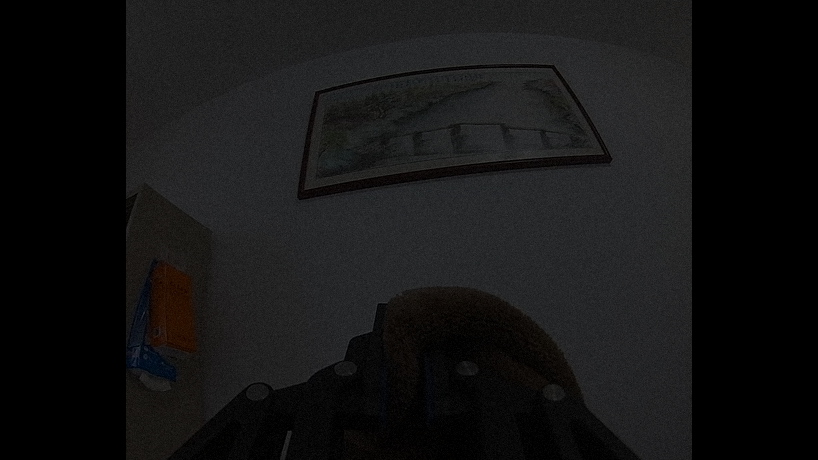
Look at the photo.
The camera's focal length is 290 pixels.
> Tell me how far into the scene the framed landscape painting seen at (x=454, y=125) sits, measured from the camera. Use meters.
It's 1.014 metres away.
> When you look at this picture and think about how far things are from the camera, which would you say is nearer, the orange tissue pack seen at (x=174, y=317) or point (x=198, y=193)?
Going with the orange tissue pack seen at (x=174, y=317).
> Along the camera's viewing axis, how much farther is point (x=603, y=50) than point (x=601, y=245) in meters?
Around 0.494 metres deeper.
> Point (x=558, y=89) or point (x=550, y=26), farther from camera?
Point (x=550, y=26) is further.
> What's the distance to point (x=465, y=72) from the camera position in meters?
The camera is 1.163 metres from point (x=465, y=72).
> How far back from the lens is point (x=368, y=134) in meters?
It's 1.048 metres away.
